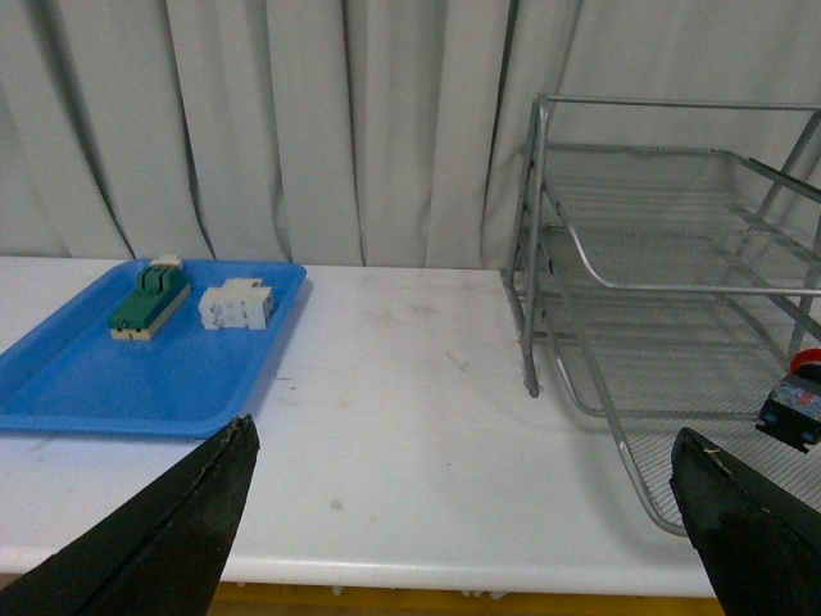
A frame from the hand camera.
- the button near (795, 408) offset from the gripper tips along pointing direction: 17.3 cm.
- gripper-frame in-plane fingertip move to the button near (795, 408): Right by 23.8 cm, down by 14.4 cm.
